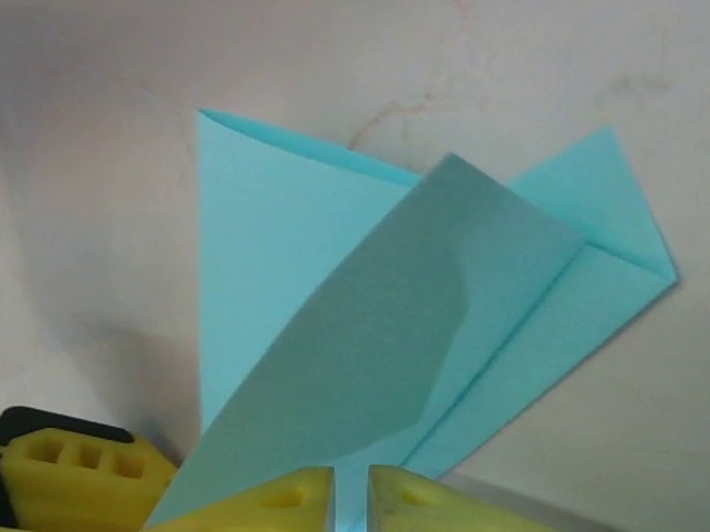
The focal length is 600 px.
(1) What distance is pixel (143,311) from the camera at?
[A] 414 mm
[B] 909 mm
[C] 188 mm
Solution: [C]
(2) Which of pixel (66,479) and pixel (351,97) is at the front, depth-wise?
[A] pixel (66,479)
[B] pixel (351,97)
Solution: [B]
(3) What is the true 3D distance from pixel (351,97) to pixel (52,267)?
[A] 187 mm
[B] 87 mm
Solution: [A]
